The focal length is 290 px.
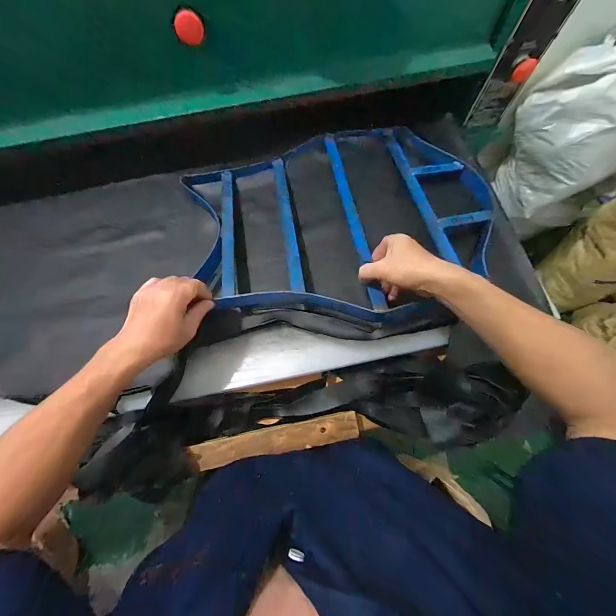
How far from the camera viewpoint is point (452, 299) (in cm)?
33.9

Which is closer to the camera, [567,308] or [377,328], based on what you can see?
[377,328]

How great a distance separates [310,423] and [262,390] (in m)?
0.09

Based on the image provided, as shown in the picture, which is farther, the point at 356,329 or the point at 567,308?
the point at 567,308

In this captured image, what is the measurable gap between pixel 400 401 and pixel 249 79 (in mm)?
599

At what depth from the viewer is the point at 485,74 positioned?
0.54 metres

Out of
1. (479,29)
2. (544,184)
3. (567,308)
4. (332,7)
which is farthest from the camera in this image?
(567,308)

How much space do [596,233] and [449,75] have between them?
1.07m

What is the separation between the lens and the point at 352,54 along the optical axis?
470mm

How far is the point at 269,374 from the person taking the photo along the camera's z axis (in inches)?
18.67

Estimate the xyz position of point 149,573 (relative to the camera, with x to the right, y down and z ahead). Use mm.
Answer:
(-193, 323, 350)

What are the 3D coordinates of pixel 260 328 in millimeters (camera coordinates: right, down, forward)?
(-79, 35, 473)

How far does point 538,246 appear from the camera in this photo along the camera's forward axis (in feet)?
4.61

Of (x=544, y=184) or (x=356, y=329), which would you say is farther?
(x=544, y=184)

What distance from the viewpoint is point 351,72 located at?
1.596 feet

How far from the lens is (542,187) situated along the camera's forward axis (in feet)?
3.96

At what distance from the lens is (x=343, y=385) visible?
473 mm

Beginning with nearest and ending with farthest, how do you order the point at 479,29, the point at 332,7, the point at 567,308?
the point at 332,7 → the point at 479,29 → the point at 567,308

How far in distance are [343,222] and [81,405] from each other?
42.7 centimetres

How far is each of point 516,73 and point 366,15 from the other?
31.8 cm

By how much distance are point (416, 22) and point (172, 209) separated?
50.5 centimetres

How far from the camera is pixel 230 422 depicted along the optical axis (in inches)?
18.22

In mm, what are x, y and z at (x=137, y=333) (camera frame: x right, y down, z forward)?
(-193, 30, 323)
